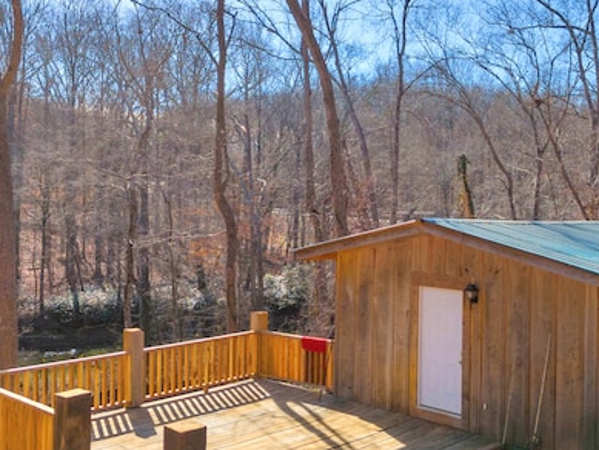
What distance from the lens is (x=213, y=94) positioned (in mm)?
20705

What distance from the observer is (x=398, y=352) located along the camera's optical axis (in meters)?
7.67

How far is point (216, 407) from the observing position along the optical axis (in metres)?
8.01

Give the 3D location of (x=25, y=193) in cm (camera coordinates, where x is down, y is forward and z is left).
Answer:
(-99, 2082, 837)

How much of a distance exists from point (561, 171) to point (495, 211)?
520cm

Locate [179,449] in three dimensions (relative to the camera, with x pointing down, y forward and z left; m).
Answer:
(1.42, 4.23, 0.75)

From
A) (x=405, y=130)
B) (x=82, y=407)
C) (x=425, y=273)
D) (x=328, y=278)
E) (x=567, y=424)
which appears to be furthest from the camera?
(x=405, y=130)

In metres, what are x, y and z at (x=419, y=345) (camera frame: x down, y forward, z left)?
(1.41, 7.47, -1.41)

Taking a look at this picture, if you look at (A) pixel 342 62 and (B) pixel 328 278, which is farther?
(A) pixel 342 62

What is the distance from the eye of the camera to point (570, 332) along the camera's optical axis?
606cm

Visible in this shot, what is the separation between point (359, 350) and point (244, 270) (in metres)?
12.7

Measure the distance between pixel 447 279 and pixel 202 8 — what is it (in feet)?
43.4

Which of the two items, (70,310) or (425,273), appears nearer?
(425,273)

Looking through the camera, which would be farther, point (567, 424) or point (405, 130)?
point (405, 130)

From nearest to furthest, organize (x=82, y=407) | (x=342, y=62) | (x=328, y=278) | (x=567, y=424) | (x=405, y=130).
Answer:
(x=82, y=407) → (x=567, y=424) → (x=328, y=278) → (x=342, y=62) → (x=405, y=130)

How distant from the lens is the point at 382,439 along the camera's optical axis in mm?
6746

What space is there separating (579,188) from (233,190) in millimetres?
10331

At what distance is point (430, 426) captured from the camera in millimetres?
7159

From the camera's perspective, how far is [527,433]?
641 cm

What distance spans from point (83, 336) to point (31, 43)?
969cm

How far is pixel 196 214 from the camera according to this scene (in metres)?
21.4

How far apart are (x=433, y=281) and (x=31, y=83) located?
19371 mm

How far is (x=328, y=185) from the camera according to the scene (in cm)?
1883
